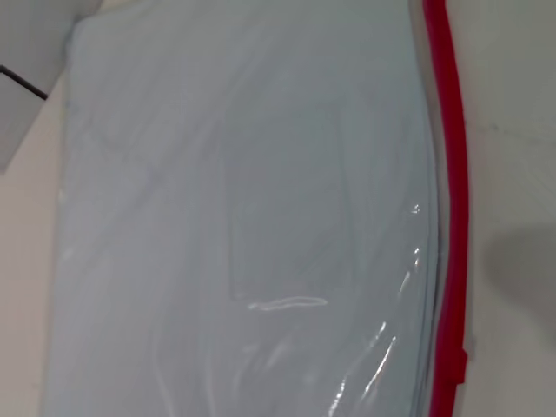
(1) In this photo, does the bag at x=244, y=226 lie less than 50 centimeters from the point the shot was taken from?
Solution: yes
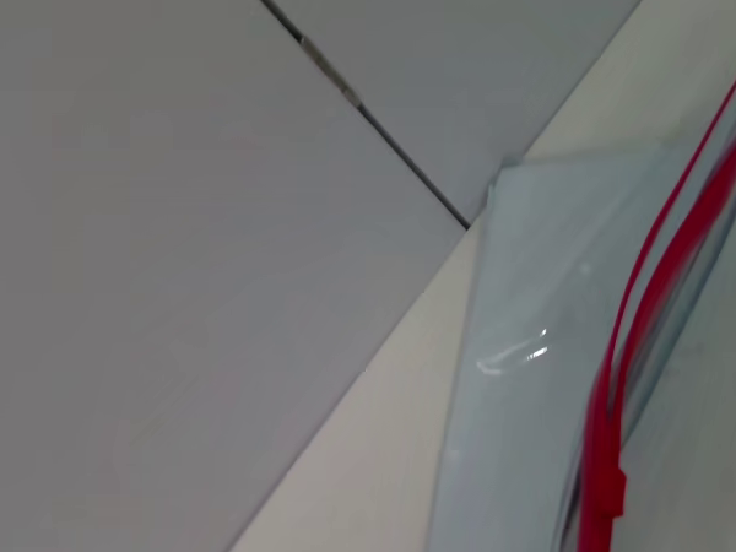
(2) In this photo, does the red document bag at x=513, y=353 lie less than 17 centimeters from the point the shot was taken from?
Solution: no
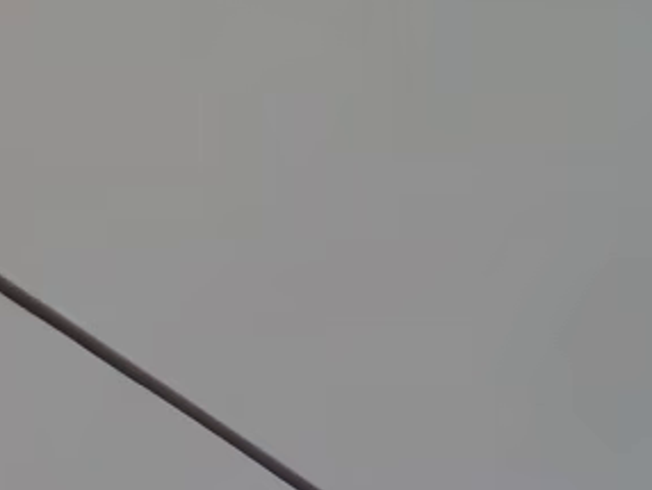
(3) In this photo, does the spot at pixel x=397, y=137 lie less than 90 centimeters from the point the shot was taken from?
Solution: yes
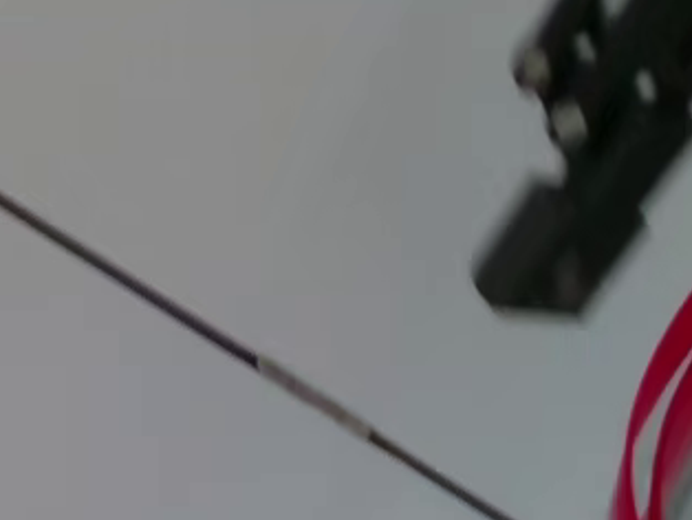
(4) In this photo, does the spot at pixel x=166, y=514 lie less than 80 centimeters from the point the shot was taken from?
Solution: yes
